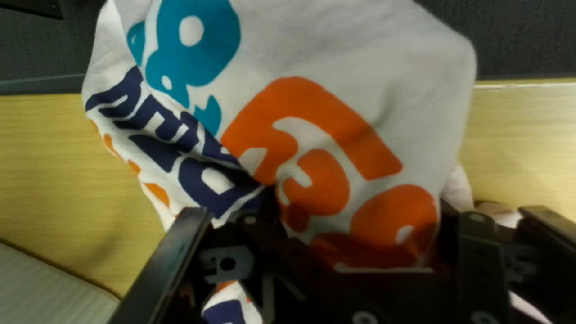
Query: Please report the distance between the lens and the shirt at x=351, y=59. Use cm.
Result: 11.8
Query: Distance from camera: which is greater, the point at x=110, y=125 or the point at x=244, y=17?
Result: point at x=110, y=125
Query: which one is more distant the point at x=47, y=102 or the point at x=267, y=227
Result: point at x=47, y=102
